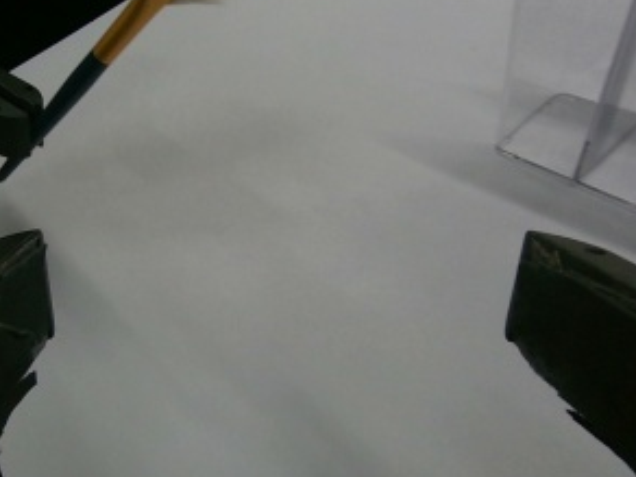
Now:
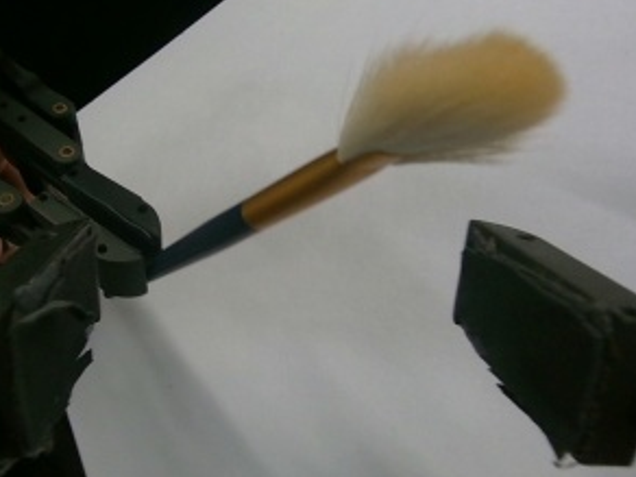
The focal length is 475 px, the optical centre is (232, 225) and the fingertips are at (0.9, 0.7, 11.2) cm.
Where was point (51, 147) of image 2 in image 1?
out of view
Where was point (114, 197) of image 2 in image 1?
[5, 79]
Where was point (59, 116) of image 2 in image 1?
out of view
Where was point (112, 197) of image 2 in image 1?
[4, 79]
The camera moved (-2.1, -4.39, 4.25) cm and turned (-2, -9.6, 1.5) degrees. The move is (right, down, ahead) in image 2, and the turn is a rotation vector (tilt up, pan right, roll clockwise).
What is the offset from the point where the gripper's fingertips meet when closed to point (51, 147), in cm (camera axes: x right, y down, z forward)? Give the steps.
Same point in image 1: out of view, so can't triangulate
Estimated depth ≈ 16.4 cm
Right of the camera = (x - centre x) × depth / focal length = (51 - 232) × 16.4 / 475 = -6.2 cm
Down from the camera = (y - centre y) × depth / focal length = (147 - 225) × 16.4 / 475 = -2.7 cm
From the fingertips = (right, down, depth) - fingertips = (-6.2, -2.7, 16.4) - (0.9, 0.7, 11.2) = (-7.1, -3.4, 5.2) cm
Would closing now pinch that exact spot? no
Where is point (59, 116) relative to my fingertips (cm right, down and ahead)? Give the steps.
Same point in image 1: out of view, so can't triangulate
Estimated depth ≈ 17.3 cm
Right of the camera = (x - centre x) × depth / focal length = (59 - 232) × 17.3 / 475 = -6.3 cm
Down from the camera = (y - centre y) × depth / focal length = (116 - 225) × 17.3 / 475 = -4.0 cm
From the fingertips = (right, down, depth) - fingertips = (-6.3, -4.0, 17.3) - (0.9, 0.7, 11.2) = (-7.2, -4.7, 6.1) cm
Would closing now pinch that exact spot? no
